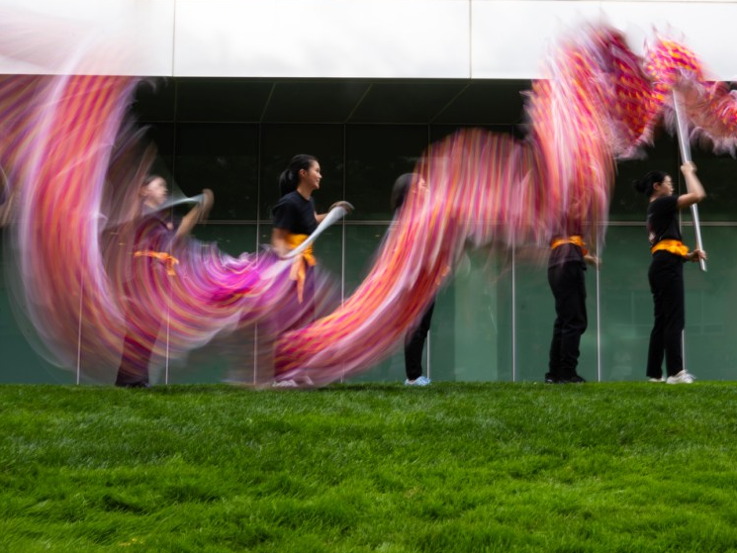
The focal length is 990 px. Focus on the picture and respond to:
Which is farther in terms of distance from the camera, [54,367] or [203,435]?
[54,367]

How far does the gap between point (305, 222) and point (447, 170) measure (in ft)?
4.37

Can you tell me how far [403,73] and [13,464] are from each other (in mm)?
8705

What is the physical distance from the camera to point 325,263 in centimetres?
1529

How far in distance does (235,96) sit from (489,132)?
3.85m

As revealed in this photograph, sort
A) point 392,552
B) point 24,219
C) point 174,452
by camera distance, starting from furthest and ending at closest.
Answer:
point 24,219 → point 174,452 → point 392,552

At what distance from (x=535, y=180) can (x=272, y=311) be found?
7.72 feet

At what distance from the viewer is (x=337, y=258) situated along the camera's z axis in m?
15.3

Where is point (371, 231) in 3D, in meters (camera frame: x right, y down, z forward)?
(0.05, -0.70, 15.46)

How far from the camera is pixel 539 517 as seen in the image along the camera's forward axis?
187 inches

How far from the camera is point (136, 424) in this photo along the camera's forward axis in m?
6.36

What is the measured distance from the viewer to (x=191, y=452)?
225 inches

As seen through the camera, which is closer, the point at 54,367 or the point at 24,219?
the point at 24,219

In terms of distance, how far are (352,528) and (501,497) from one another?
2.75ft

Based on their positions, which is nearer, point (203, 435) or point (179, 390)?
point (203, 435)

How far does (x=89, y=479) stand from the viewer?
528 centimetres

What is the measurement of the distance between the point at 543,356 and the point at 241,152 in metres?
5.65

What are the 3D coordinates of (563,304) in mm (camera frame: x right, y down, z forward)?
(1960, 278, 9935)

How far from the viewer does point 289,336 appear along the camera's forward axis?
7.89m

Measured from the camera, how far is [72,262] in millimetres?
7566

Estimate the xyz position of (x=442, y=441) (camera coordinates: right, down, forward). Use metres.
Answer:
(0.45, 1.00, 6.05)

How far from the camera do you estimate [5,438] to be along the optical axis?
5.93 meters

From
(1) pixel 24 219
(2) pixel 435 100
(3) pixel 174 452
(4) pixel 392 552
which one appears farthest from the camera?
(2) pixel 435 100
